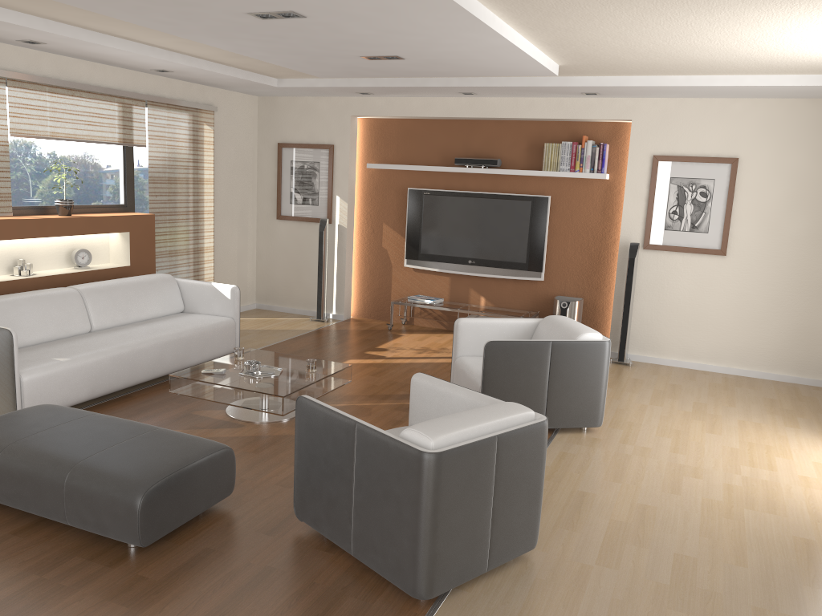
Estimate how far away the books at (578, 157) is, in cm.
710.9
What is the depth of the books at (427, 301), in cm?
783.4
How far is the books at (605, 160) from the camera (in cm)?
702.2
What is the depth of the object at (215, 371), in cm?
482.2
